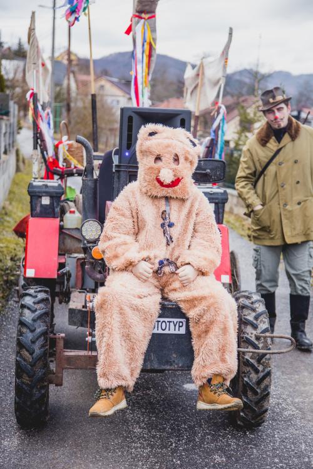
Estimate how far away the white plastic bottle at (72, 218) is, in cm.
532.0
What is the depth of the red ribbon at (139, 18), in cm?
684.0
